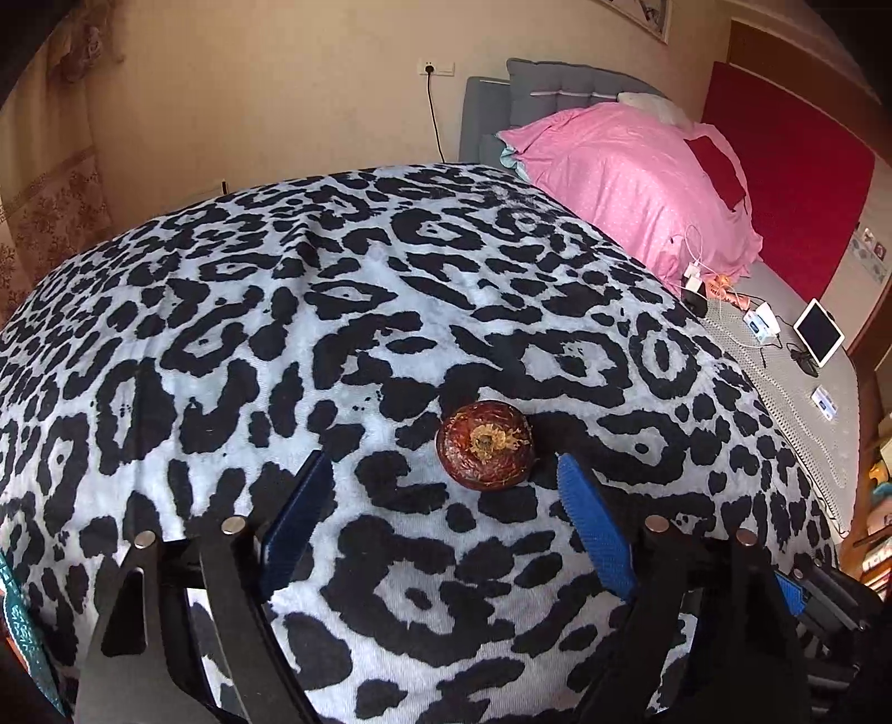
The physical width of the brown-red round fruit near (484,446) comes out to 41 mm.
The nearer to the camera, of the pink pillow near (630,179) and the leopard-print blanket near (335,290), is the leopard-print blanket.
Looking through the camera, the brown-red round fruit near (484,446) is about 138 mm away.
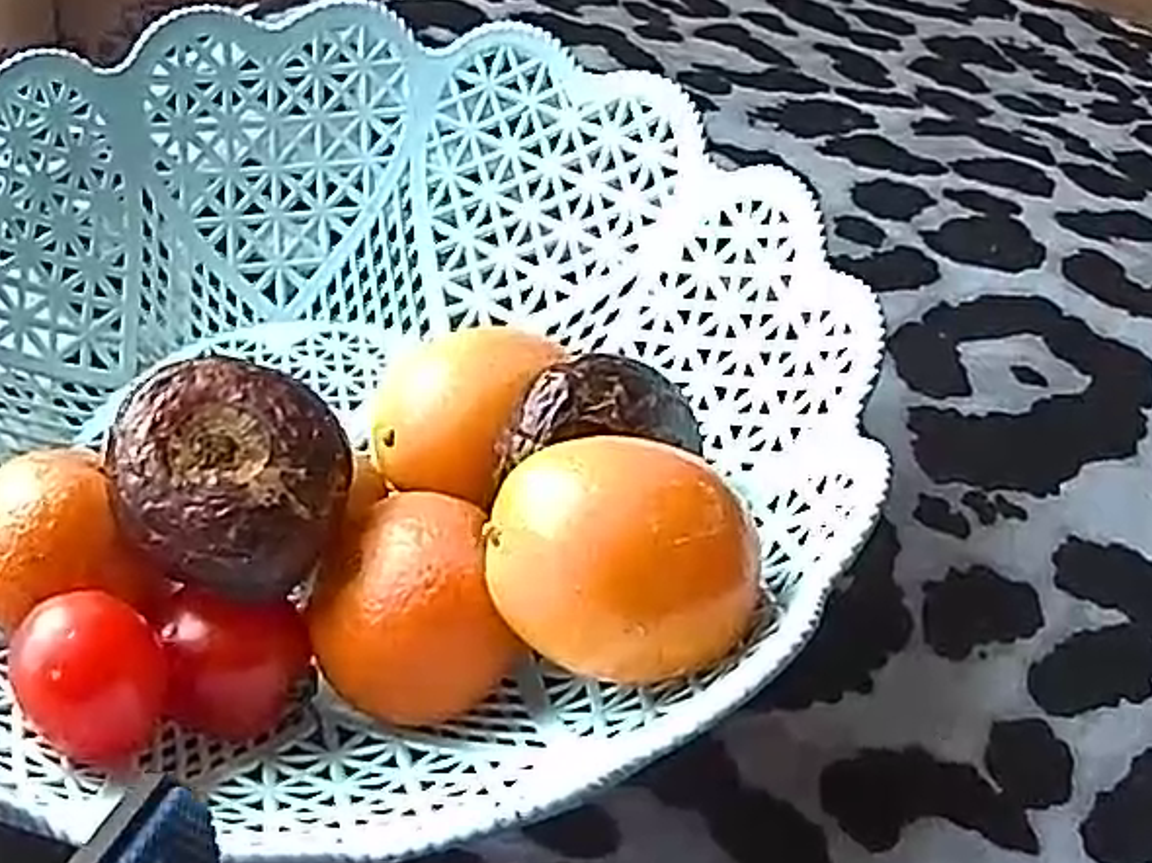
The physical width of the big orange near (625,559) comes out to 42 mm.
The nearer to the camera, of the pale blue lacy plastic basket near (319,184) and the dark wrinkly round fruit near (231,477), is the dark wrinkly round fruit.
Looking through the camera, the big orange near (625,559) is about 173 mm away.
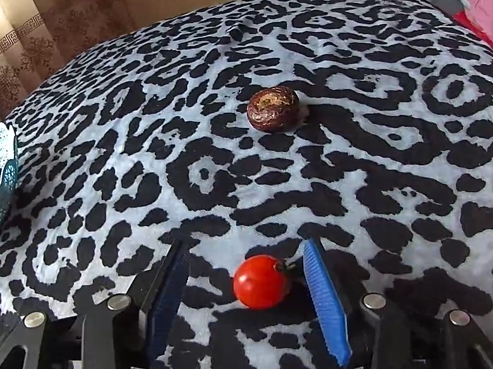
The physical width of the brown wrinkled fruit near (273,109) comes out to 41 mm.
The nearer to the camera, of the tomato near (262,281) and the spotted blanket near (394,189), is the tomato.
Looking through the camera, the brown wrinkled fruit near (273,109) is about 211 mm away.
